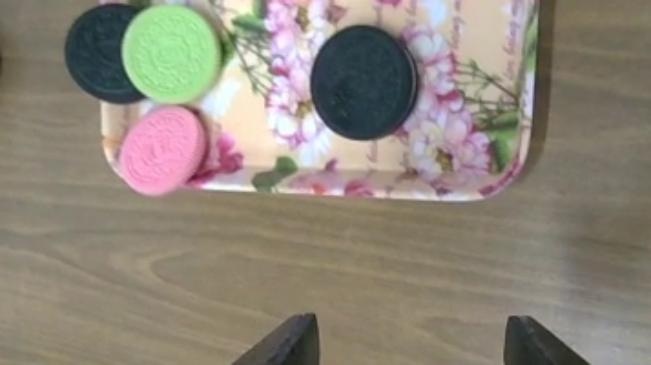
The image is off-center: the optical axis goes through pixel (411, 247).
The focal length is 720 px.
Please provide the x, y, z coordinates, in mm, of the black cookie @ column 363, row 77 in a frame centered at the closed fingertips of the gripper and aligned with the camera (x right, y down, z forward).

(-18, -86, 139)

